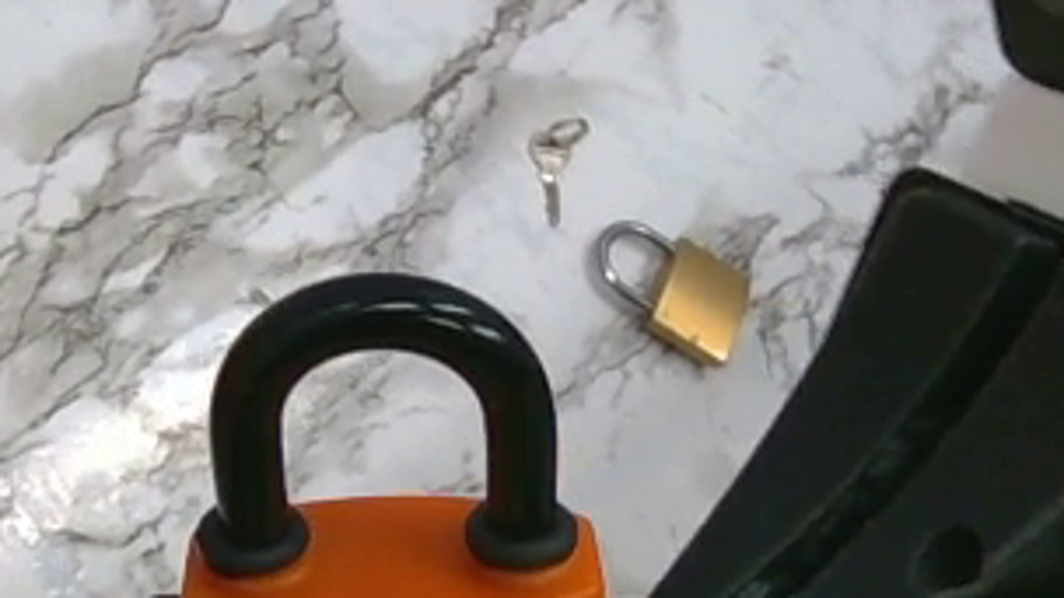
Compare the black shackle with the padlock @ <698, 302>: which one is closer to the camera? The black shackle
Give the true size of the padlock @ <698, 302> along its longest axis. 59 mm
